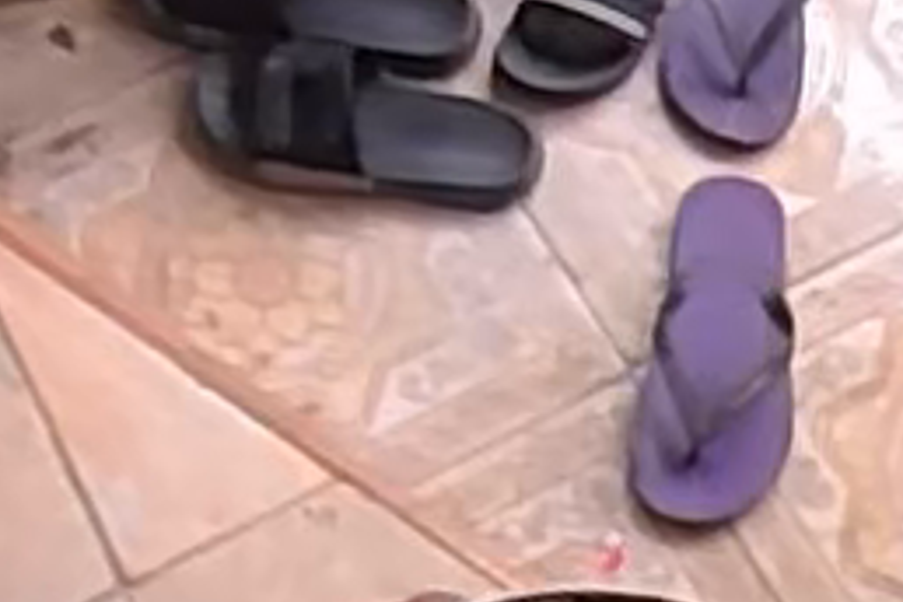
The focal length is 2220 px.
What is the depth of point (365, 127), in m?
1.635
